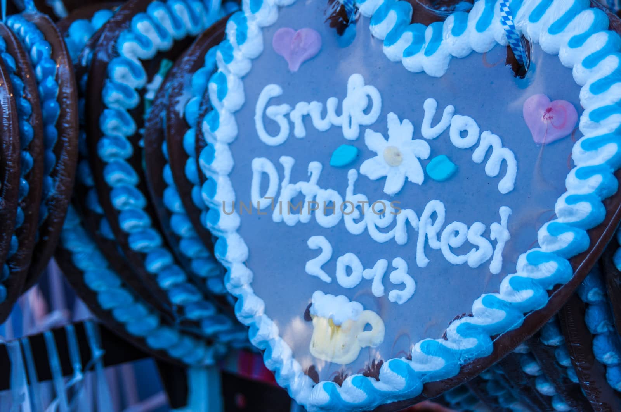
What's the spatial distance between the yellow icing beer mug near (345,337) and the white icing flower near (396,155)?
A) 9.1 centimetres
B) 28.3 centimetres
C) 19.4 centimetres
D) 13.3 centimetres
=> A) 9.1 centimetres
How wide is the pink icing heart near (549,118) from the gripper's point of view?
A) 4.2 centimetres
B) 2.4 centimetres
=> B) 2.4 centimetres
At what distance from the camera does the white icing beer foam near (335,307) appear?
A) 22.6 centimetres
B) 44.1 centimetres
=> B) 44.1 centimetres
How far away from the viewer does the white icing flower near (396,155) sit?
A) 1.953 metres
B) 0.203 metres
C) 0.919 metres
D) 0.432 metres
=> D) 0.432 metres
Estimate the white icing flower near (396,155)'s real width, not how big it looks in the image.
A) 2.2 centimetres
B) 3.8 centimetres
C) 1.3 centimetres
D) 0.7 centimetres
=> B) 3.8 centimetres
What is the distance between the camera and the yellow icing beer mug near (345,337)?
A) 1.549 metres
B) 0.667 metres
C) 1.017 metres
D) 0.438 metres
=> D) 0.438 metres
